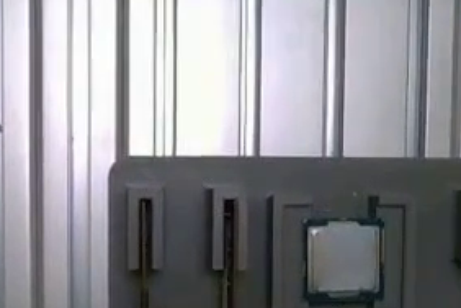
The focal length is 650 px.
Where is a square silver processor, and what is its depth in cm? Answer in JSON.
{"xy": [342, 249], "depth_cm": 28.4}
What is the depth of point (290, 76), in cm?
29.9
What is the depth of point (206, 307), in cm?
29.5
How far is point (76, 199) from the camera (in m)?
0.301
